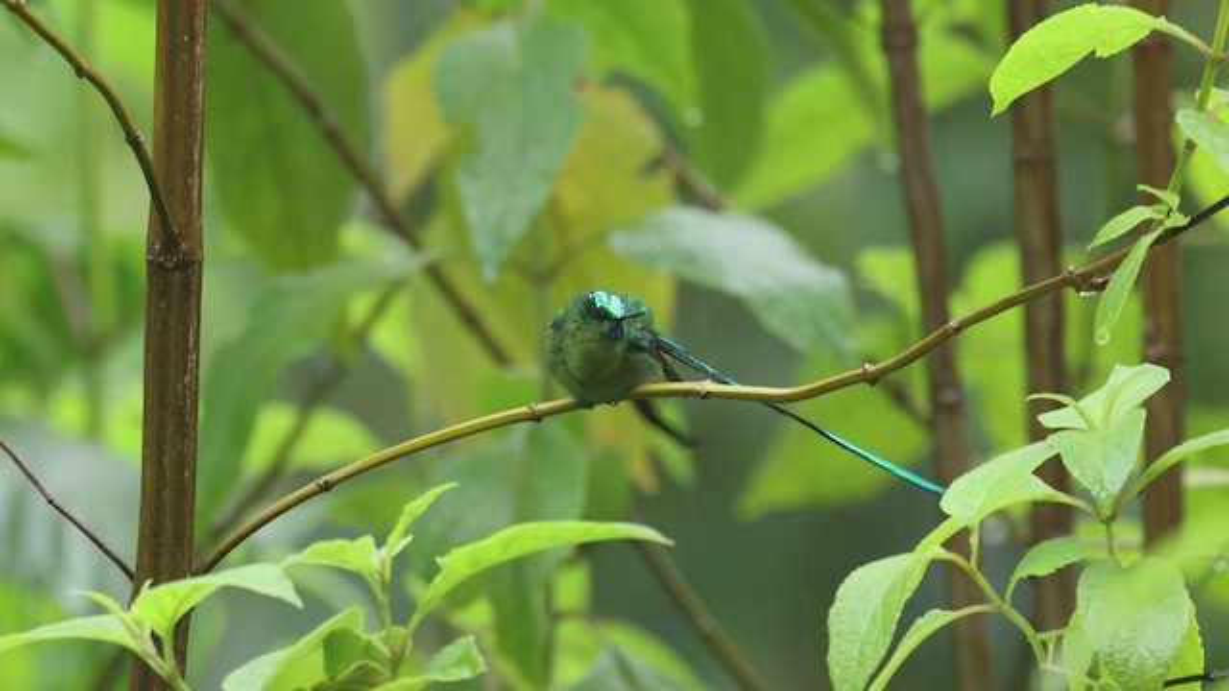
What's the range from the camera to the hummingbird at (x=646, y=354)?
79.1 cm.

